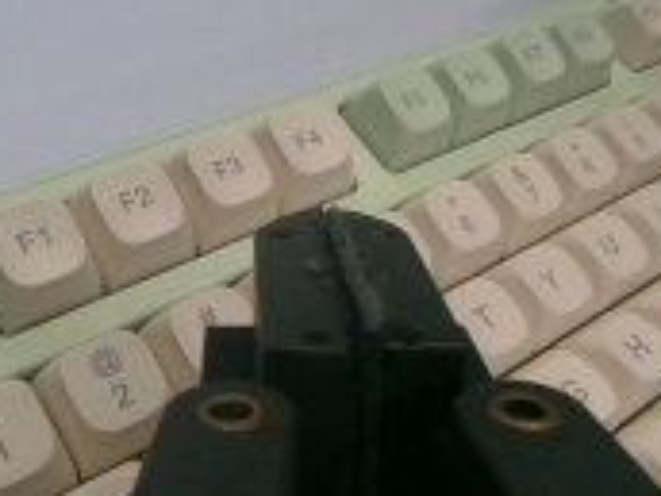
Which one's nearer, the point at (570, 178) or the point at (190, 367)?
The point at (190, 367).
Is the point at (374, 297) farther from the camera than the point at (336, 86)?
No.
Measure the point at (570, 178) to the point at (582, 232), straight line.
Roughly 1.3 cm.
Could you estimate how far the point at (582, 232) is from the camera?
Roughly 17.4 cm.
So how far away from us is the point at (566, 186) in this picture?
Roughly 18.1 cm.
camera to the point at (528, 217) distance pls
Roughly 17.0 cm.
